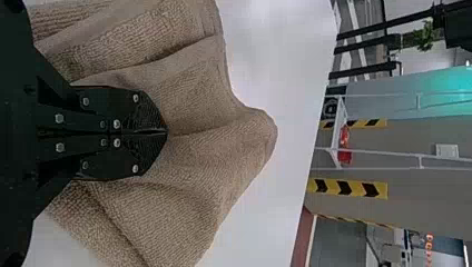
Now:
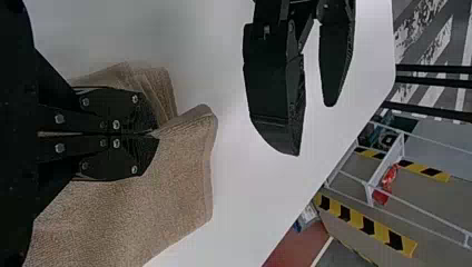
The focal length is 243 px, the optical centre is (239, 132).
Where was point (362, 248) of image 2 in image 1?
[345, 211]
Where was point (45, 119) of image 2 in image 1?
on the gripper
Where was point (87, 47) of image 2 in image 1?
out of view
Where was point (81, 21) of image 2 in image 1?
out of view
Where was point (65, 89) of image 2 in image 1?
on the gripper
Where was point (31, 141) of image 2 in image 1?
on the gripper
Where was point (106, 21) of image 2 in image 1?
out of view
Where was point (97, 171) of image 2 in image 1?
on the gripper
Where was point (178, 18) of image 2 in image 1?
out of view
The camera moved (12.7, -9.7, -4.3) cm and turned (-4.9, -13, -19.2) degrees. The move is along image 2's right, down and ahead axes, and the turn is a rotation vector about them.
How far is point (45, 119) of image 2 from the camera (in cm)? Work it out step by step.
Match in image 1: it moves with the camera, so can't triangulate
Depth: about 12.4 cm
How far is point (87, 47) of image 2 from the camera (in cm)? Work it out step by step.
Match in image 1: out of view, so can't triangulate
Depth: about 21.6 cm
